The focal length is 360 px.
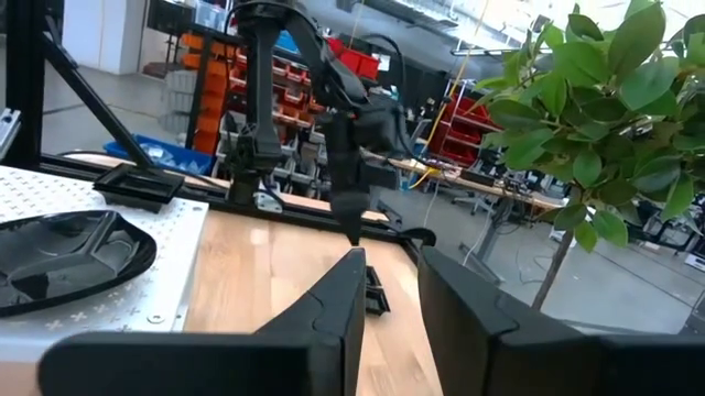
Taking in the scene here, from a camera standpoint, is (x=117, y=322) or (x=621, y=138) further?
(x=621, y=138)

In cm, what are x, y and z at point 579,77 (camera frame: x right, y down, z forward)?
(17.0, -9.3, 26.5)

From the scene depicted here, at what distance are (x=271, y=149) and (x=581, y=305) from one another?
3.38 metres

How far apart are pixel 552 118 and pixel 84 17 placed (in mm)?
4962

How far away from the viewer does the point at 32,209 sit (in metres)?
0.28

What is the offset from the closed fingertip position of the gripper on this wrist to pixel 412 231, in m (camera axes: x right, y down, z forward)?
(0.124, 0.053, 0.715)

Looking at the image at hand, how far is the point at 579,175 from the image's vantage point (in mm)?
281

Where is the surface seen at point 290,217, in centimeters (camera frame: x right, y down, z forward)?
(-13.4, 3.5, 74.2)

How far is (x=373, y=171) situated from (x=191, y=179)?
464mm

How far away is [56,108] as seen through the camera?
11.059 ft

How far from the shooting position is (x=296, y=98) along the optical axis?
2309 mm

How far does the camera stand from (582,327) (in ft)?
8.89

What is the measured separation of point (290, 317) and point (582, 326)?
3342mm

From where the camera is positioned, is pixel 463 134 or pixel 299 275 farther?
pixel 463 134

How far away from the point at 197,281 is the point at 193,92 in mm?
2444

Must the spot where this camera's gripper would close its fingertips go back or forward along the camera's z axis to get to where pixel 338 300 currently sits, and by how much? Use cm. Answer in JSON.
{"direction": "back", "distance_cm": 3.9}

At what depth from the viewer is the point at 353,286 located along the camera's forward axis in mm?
76

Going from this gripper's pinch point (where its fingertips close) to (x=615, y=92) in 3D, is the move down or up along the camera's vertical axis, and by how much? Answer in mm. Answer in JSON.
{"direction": "up", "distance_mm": 97}

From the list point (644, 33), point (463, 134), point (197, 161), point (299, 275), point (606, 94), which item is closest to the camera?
point (644, 33)

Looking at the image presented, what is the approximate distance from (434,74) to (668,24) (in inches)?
187.20

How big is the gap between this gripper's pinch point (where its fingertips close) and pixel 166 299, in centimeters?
18.9

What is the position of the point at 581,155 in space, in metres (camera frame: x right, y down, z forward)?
(0.182, -0.036, 0.283)

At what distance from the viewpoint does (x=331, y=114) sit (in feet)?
1.81

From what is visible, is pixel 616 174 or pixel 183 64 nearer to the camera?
pixel 616 174

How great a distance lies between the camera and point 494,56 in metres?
4.69

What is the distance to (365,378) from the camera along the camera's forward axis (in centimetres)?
40.7

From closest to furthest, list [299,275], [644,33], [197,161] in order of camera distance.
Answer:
1. [644,33]
2. [299,275]
3. [197,161]
